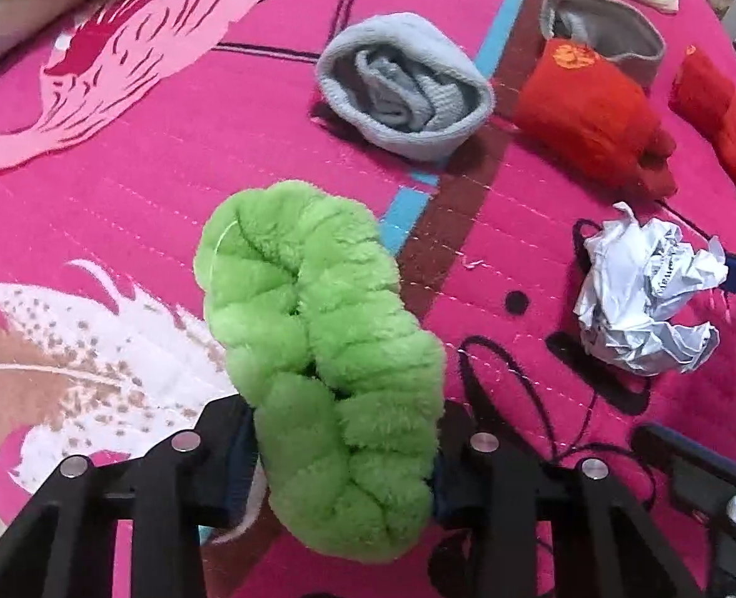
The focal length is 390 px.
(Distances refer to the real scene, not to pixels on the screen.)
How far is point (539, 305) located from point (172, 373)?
143 mm

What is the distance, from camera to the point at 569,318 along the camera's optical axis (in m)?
0.139

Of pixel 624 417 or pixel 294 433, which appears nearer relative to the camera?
pixel 294 433

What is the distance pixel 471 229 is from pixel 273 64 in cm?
13.2

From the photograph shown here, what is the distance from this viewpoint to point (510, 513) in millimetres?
60

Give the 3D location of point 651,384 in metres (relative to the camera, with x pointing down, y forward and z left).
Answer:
(0.039, 0.132, -0.125)

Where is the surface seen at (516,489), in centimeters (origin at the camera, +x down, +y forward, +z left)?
(3.8, 6.5, -3.0)

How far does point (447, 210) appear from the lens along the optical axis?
0.149 m

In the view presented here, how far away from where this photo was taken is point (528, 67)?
173 mm

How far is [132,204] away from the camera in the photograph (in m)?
0.147

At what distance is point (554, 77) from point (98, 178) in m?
0.219

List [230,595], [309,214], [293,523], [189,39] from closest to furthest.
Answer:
[293,523] → [309,214] → [230,595] → [189,39]

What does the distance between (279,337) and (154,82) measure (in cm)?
18.4

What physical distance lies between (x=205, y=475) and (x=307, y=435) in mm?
24

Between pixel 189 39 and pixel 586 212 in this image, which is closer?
pixel 586 212

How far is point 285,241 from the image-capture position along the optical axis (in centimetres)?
8.7

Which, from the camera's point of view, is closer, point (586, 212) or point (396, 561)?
point (396, 561)

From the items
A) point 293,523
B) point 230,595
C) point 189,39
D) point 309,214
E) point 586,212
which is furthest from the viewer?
point 189,39

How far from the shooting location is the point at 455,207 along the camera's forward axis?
0.149 m

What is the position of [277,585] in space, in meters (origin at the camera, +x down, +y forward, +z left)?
(0.110, 0.114, 0.031)

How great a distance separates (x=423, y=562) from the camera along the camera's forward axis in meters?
0.116

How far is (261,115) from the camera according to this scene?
0.160 m

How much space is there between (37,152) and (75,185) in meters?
0.056
